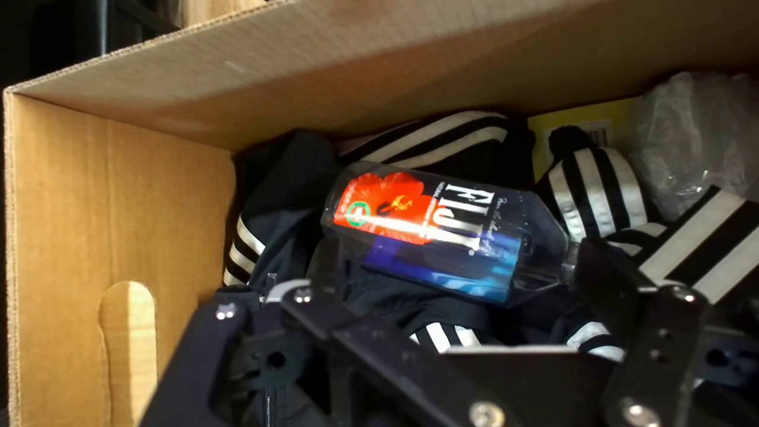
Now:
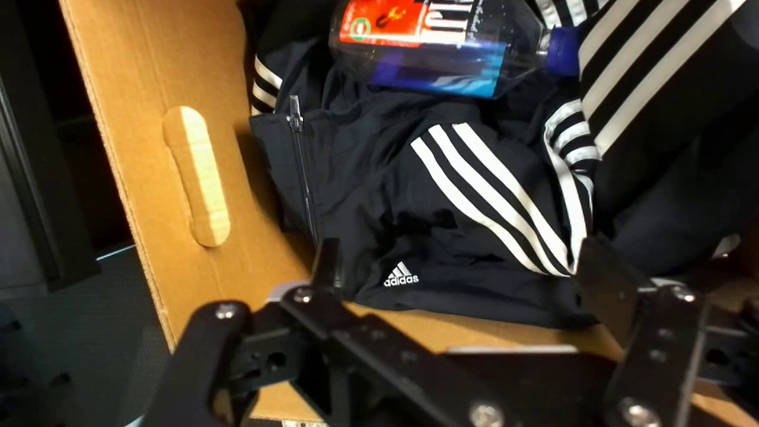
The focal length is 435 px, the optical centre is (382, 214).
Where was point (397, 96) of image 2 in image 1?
[393, 284]
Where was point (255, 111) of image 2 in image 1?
[228, 276]
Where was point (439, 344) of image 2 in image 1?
out of view
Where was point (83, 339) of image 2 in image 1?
out of view
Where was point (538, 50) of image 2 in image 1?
[564, 263]
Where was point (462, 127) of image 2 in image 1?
[466, 333]
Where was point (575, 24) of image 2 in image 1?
[602, 232]
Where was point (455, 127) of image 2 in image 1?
[458, 331]
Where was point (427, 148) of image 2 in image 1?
hidden
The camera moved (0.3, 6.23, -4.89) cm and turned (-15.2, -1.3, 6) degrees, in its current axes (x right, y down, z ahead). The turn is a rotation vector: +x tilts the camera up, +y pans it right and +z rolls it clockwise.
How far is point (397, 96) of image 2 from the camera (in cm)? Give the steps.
Same point in image 1: (393, 284)
Lens distortion: small
With the camera's turn undone = (393, 284) rotated by (15.2, 1.3, -6) degrees = (404, 166)
Parallax in y = 166 - 96 = 70 px
Pixels from centre = 166 - 214 = -48 px
Depth = (focal length * move down - pixels from centre * move ahead) / parallax = (435 * 6.23 - (-48) * (-4.89)) / 70 = (2710.05 - 234.72) / 70 = 2475.33 / 70 = 35.4 cm
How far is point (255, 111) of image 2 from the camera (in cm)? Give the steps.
Same point in image 1: (228, 276)
Lens distortion: small
With the camera's turn undone = (228, 276) rotated by (15.2, 1.3, -6) degrees = (241, 175)
Parallax in y = 175 - 111 = 64 px
Pixels from centre = 175 - 214 = -39 px
Depth = (focal length * move down - pixels from centre * move ahead) / parallax = (435 * 6.23 - (-39) * (-4.89)) / 64 = (2710.05 - 190.71) / 64 = 2519.34 / 64 = 39.4 cm
